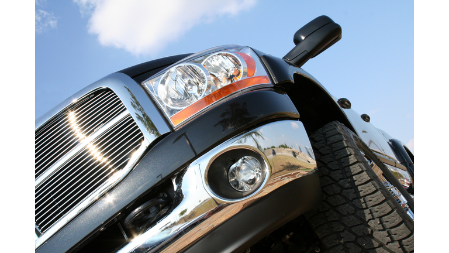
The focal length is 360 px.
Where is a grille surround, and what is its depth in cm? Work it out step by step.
Location: (83, 149)
Edges: (36, 247), (119, 98)
Span in pixels = sqrt((119 - 36)**2 + (247 - 98)**2) = 171 px
True span ~ 60.2 cm
Depth = focal length * true span / span in pixels = 360 * 60.2 / 171 = 126.7 cm
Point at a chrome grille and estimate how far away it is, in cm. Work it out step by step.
Location: (86, 171)
Edges: (35, 218), (137, 126)
Span in pixels = sqrt((137 - 35)**2 + (218 - 126)**2) = 137 px
True span ~ 47.6 cm
Depth = focal length * true span / span in pixels = 360 * 47.6 / 137 = 125.1 cm
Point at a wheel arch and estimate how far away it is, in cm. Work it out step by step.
Location: (305, 95)
Edges: (257, 51), (355, 132)
Span in pixels = sqrt((355 - 257)**2 + (132 - 51)**2) = 127 px
True span ~ 63.8 cm
Depth = focal length * true span / span in pixels = 360 * 63.8 / 127 = 180.9 cm
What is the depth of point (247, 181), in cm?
112.0
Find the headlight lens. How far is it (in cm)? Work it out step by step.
Location: (205, 81)
Edges: (155, 99), (259, 61)
Span in pixels = sqrt((259 - 155)**2 + (99 - 61)**2) = 111 px
True span ~ 39.2 cm
Depth = focal length * true span / span in pixels = 360 * 39.2 / 111 = 127.1 cm
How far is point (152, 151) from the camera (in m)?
1.186
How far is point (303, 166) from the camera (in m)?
1.146
